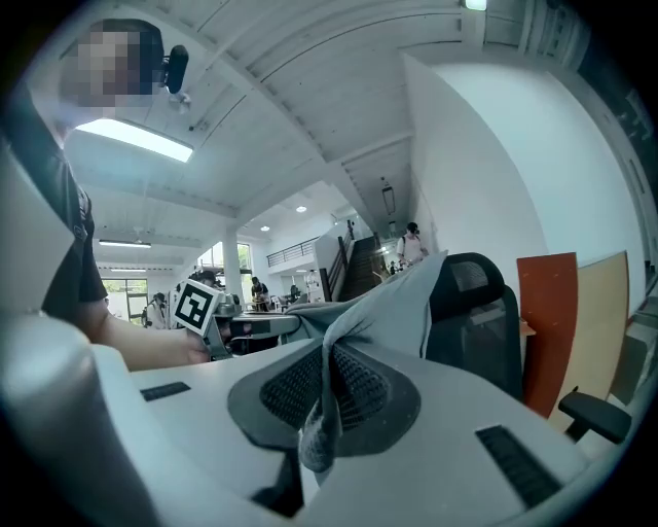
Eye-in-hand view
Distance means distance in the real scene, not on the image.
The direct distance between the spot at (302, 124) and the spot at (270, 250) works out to 5.89 m.
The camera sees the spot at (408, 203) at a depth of 4.03 m.
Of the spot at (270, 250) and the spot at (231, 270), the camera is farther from the spot at (270, 250).
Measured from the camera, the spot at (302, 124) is 1.43 m away.
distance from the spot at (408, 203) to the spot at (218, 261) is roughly 6.37 m
